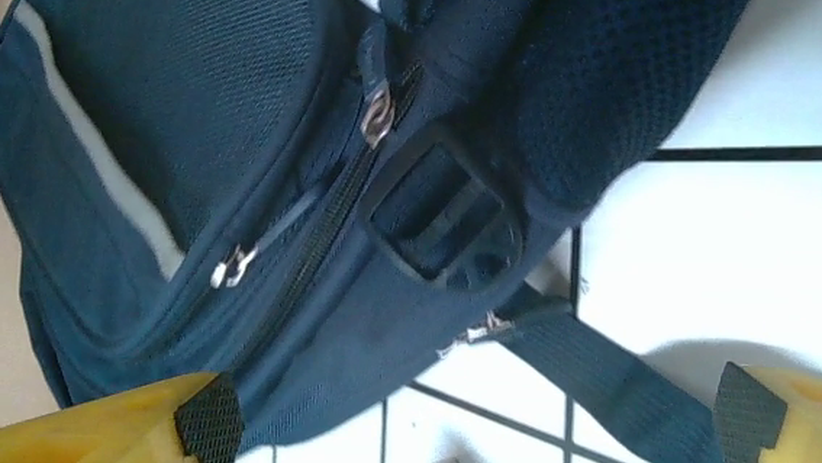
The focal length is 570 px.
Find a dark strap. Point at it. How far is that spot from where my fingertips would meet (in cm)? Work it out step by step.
Where the fingertips would meet: pixel (476, 399), depth ≈ 9.3 cm
Dark strap: pixel (638, 392), depth ≈ 17.0 cm
Ahead = object depth − fingertip depth = 17.0 − 9.3 = 7.7 cm
Right of the fingertips ≈ 5.0 cm
Down from the fingertips ≈ 2.7 cm
Total distance = √(ahead² + right² + down²) = √(7.7² + 5.0² + 2.7²) = 9.6 cm
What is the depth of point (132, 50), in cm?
22.2
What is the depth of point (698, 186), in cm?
16.8
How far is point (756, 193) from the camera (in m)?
0.16
